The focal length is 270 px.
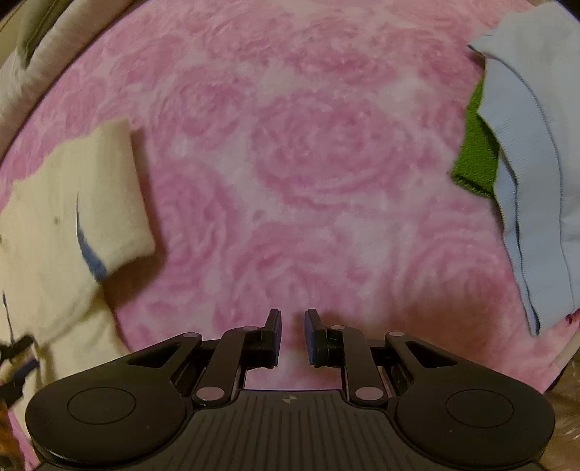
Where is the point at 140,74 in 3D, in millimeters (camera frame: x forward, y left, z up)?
(266, 203, 240)

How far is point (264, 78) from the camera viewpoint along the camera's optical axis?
0.234 metres

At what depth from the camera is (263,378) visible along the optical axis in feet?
0.644

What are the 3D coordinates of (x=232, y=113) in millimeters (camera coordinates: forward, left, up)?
(234, 56, 134)

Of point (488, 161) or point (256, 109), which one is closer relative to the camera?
point (488, 161)

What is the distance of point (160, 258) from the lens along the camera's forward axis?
225mm

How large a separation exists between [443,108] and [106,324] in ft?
1.254

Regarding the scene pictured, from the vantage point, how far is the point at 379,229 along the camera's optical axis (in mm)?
197

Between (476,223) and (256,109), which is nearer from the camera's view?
(476,223)

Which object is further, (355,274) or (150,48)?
(150,48)

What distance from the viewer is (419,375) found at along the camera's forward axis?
0.061m

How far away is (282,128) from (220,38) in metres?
0.177

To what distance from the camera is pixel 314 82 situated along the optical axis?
0.224 meters

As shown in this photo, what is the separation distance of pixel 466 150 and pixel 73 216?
37.6cm

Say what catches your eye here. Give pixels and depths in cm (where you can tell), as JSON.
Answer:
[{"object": "sweater", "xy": [69, 217], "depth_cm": 22.0}, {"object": "blanket", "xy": [308, 156], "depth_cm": 21.5}, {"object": "light blue garment", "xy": [529, 174]}, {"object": "green cloth", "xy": [474, 151], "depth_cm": 16.8}]

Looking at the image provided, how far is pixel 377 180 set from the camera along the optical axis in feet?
0.663

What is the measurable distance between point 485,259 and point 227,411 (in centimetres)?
21.5

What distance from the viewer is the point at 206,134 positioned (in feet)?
0.774
